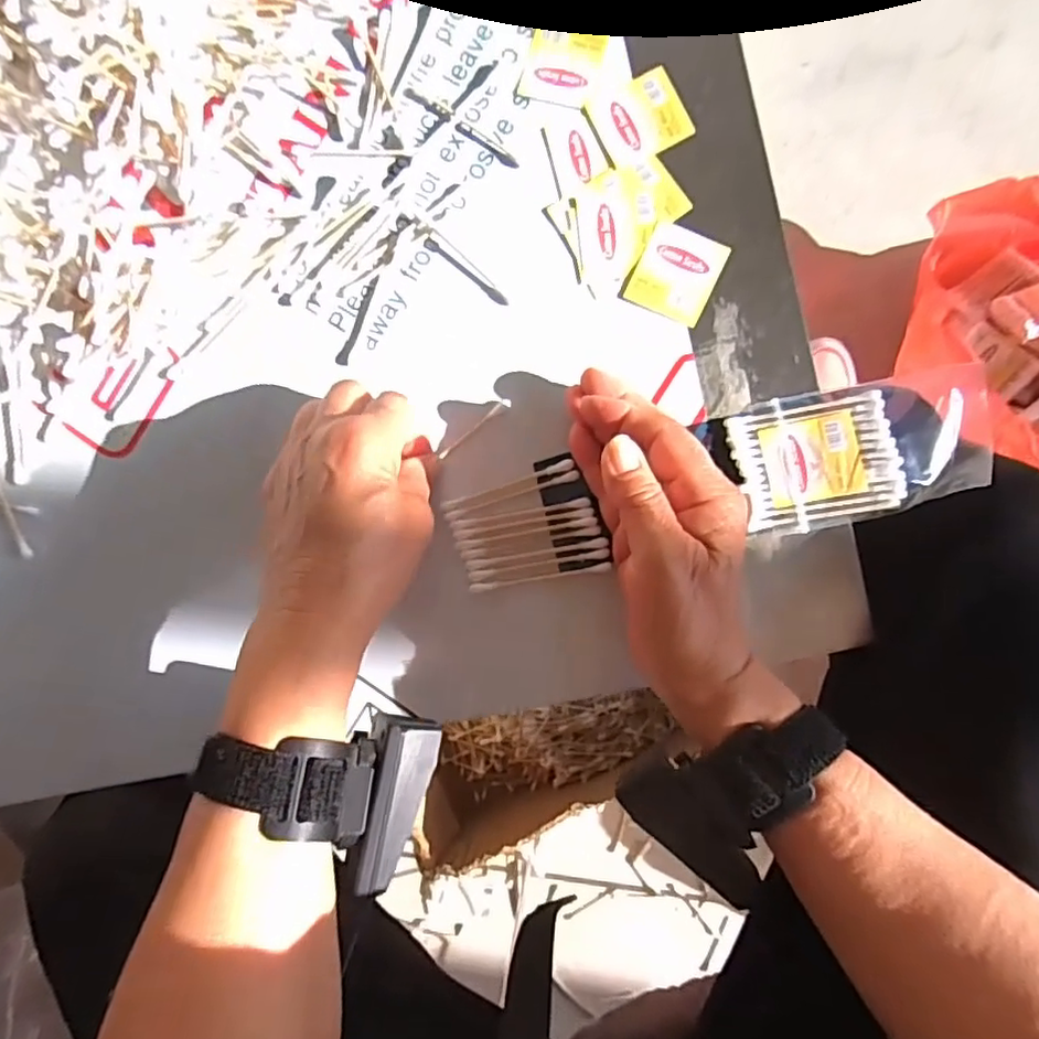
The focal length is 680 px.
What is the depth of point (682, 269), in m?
0.341
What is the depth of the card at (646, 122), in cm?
34.7
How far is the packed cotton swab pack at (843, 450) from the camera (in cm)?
32.8
